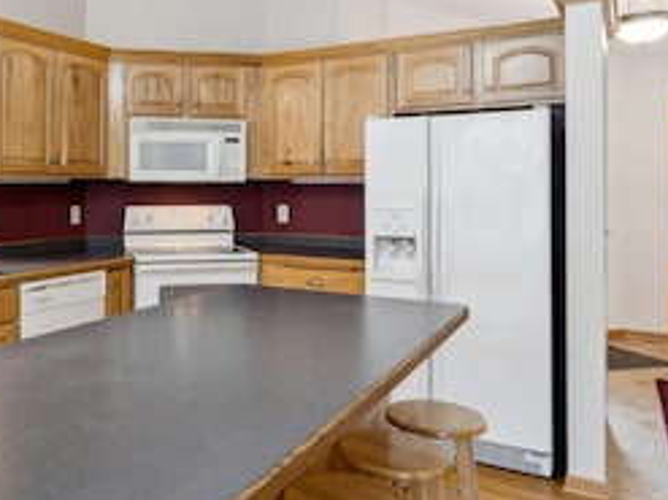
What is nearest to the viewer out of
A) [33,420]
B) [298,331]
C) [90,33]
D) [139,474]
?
[139,474]

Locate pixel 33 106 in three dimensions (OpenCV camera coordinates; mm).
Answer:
(-1640, -777, 3318)

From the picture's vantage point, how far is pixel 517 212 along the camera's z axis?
3.40 meters

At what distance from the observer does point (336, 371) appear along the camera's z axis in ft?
4.92

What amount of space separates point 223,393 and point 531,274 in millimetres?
2358

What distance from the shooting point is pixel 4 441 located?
1005 mm

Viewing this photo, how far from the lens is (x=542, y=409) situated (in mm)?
3443

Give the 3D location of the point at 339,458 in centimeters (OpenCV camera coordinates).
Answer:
(-2, 60, 212)

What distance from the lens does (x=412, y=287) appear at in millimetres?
3598

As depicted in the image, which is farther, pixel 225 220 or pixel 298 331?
pixel 225 220

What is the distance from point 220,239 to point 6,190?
143 cm

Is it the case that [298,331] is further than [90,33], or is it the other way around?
[90,33]

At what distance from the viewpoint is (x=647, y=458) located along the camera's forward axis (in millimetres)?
3934

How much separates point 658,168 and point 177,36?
15.2 ft

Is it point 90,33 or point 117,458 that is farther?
point 90,33

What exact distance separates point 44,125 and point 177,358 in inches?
95.4

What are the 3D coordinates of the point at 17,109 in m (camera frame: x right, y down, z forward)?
(-1.68, -0.74, 3.22)

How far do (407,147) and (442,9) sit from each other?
3083mm

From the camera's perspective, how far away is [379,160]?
3.60 metres

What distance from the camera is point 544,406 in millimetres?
3438

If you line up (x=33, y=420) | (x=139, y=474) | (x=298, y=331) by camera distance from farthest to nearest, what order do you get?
(x=298, y=331) → (x=33, y=420) → (x=139, y=474)

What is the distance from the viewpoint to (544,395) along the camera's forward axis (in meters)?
3.43

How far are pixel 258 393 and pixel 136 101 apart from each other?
3109 millimetres
